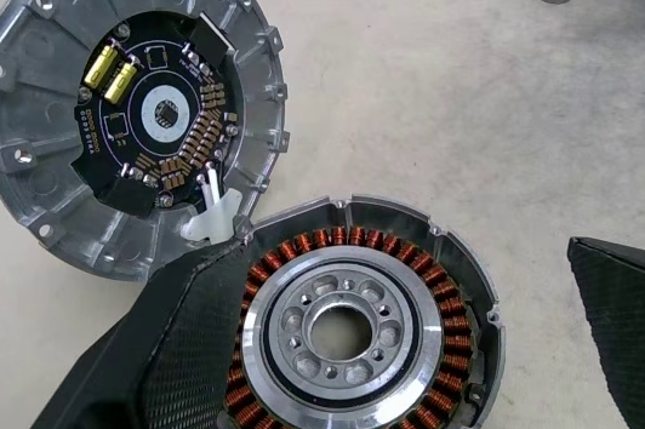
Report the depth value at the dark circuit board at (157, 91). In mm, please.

141 mm

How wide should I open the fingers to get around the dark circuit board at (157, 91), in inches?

2.0 in

